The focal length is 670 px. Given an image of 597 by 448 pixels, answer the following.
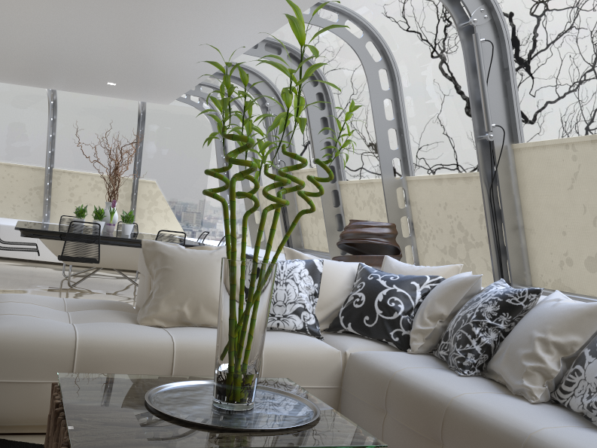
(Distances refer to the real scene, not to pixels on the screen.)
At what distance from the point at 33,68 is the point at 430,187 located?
5.97 m

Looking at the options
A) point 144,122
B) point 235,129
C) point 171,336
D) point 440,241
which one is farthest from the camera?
point 144,122

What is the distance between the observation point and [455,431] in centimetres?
266

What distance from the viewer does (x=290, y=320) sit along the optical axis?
3787 millimetres

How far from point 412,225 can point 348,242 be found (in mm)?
1297

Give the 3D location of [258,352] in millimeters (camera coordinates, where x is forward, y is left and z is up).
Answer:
(2353, 140, -451)

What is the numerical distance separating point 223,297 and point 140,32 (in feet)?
16.7

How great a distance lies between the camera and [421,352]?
3531mm

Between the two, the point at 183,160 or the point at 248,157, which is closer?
the point at 248,157

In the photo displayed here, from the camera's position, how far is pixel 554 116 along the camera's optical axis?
478 cm

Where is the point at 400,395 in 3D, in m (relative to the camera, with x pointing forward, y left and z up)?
(3.06, -0.46, -0.78)

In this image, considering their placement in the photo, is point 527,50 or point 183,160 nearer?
point 527,50

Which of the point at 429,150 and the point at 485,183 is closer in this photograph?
the point at 485,183

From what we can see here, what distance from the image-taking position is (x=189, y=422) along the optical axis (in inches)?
83.6

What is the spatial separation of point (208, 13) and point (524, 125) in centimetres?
286

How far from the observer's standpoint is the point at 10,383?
296 centimetres

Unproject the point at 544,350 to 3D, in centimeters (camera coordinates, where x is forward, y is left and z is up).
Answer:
(278, -102, -52)

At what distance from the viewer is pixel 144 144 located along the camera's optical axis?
1222cm

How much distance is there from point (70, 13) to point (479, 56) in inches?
152

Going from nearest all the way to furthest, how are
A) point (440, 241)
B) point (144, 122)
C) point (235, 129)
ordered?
point (235, 129) → point (440, 241) → point (144, 122)

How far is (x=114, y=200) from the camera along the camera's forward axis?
9432 mm

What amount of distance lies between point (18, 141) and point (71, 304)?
8952 millimetres

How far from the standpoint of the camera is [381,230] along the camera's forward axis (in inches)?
223
